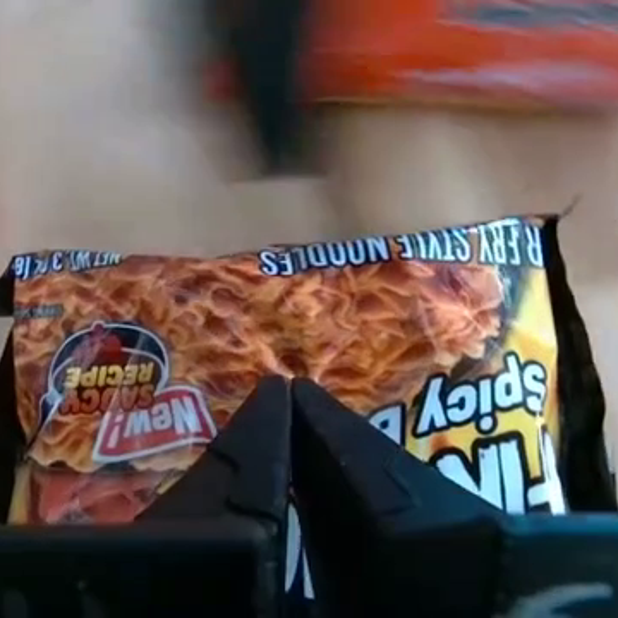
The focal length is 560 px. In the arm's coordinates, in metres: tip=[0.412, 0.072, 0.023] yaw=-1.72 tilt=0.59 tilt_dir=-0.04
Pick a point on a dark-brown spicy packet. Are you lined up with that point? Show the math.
Dark-brown spicy packet: at (282, 366)
Where the gripper would land: (292, 413)
Error right in the image ≈ -0.003 m
Error up in the image ≈ 0.009 m
Image right, in the arm's axes = (cos(yaw), sin(yaw)) = (cos(-1.72), sin(-1.72)) = (-0.149, -0.989)
Image up, in the arm's axes = (-sin(yaw), cos(yaw)) = (0.989, -0.149)
Move = error right × image right + error up × image up = -0.003 × (-0.149, -0.989) + 0.009 × (0.989, -0.149) = (0.009, 0.002) m
New position = tip + move = (0.412, 0.072) + (0.009, 0.002) = (0.421, 0.074) m
Length of the move = √(0.009² + 0.002²) = 0.009 m
Lined up (within 0.02 m)? 0.009 < 0.02, so yes
